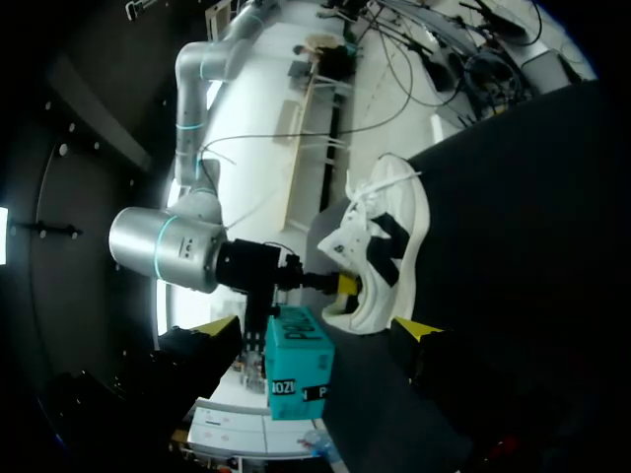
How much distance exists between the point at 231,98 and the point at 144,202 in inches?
97.01

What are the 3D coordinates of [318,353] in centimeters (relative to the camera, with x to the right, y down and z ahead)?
(0.7, 28.9, 48.5)

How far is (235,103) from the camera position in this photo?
3058 millimetres

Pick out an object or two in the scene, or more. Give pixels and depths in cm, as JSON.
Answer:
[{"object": "shoe", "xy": [389, 247], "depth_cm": 27.0}]

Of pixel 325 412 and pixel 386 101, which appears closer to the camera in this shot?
pixel 325 412

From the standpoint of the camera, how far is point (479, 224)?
0.18 metres

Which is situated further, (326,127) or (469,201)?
(326,127)

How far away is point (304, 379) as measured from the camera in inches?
18.50

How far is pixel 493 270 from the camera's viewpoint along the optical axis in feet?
0.51

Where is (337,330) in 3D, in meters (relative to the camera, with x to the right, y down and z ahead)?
(0.057, 0.236, 0.517)

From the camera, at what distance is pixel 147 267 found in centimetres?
21.4

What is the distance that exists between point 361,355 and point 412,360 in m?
0.37

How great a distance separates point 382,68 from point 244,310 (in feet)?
12.96

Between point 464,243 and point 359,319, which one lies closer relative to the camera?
point 464,243

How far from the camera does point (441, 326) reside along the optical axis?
21.0 centimetres

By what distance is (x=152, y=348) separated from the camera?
88.88 inches

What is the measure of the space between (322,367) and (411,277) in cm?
37.4

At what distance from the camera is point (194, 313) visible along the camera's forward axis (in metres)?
2.84
